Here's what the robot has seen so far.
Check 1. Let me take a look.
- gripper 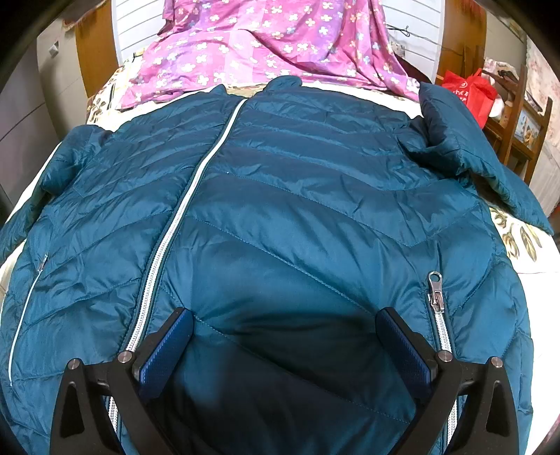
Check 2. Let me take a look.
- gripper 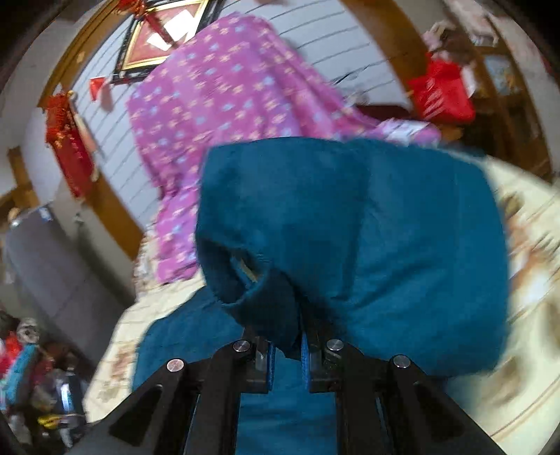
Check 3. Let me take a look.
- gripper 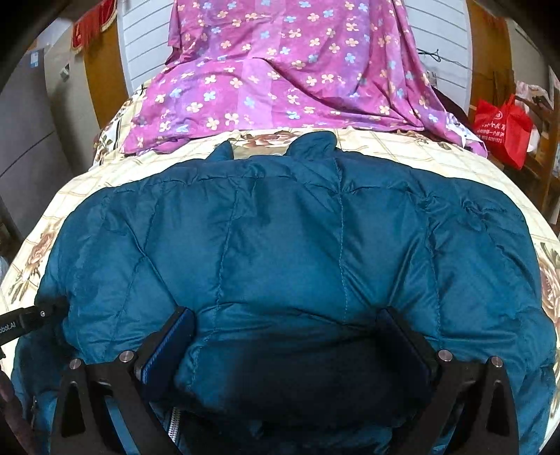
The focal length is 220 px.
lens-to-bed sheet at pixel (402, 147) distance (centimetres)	37.0
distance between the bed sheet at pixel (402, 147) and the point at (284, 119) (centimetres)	39.0
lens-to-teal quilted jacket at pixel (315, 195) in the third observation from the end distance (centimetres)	14.4
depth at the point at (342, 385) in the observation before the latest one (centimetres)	5.4
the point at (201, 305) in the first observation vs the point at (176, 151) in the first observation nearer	point at (201, 305) in the first observation
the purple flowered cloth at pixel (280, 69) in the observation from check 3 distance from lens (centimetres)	56.4
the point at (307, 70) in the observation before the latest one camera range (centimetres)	72.4
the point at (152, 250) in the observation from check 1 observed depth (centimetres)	12.7
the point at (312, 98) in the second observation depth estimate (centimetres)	71.6
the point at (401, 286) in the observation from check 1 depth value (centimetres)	10.6
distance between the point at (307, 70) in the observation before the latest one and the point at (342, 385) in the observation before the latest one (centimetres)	108.5
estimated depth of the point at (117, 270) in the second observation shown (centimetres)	147.1
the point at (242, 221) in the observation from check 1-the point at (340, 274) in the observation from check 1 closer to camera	point at (340, 274) in the observation from check 1
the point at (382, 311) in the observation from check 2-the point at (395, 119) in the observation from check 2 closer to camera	point at (382, 311) in the observation from check 2
